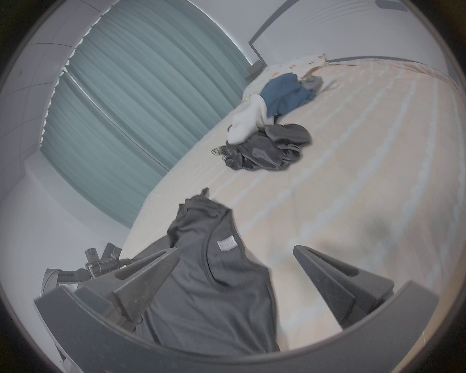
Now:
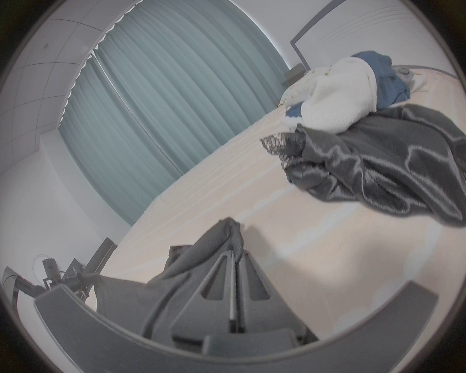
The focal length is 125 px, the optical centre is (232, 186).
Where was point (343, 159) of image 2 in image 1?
[236, 155]
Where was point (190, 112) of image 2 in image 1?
[167, 115]
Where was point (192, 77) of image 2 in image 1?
[164, 83]
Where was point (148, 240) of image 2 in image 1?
[160, 216]
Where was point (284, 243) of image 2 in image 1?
[222, 186]
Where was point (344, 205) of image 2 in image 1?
[240, 170]
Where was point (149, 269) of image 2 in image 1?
[167, 225]
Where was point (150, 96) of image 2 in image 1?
[128, 104]
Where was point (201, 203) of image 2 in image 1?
[191, 183]
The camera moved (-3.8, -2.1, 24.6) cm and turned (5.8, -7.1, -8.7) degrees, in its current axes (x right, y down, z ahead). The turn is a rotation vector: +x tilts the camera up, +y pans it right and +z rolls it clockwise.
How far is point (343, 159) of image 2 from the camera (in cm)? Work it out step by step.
In image 1: (236, 155)
Lens distortion: too large to triangulate
Depth by eye ≈ 8.7 cm
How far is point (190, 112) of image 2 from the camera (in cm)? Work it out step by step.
In image 1: (167, 115)
Lens distortion: too large to triangulate
Depth by eye ≈ 118.4 cm
